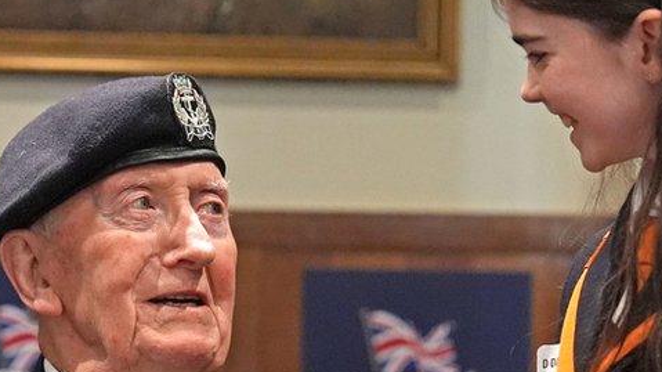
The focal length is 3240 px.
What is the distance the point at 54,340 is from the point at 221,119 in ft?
15.6

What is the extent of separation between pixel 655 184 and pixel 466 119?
19.5 ft

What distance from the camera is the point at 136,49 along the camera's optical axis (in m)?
9.49

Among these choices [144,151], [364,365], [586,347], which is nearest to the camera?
[586,347]

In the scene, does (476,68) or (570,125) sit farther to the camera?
(476,68)

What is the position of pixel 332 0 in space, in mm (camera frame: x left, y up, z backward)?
(-4, 550, -9622)

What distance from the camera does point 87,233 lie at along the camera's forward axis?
4.68m

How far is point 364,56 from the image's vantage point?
958 centimetres

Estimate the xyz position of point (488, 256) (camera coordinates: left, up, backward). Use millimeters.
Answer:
(-463, -207, -9525)

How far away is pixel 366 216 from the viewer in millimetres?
9483

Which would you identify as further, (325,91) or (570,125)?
(325,91)

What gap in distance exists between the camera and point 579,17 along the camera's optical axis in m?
3.79

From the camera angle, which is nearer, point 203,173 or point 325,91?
point 203,173

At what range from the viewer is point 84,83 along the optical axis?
31.0 ft

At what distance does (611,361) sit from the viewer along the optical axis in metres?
3.67

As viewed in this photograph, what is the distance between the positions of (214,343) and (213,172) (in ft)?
0.98

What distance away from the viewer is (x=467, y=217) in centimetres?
952

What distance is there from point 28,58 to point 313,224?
96cm

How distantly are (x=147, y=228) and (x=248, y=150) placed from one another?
4887 millimetres

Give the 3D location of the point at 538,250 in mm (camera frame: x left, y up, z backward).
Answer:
(-610, -191, -9531)

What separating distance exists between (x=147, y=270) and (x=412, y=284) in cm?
484

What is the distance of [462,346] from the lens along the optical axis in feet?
31.0

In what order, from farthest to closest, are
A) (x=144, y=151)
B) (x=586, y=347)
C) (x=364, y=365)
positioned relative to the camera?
(x=364, y=365) > (x=144, y=151) > (x=586, y=347)
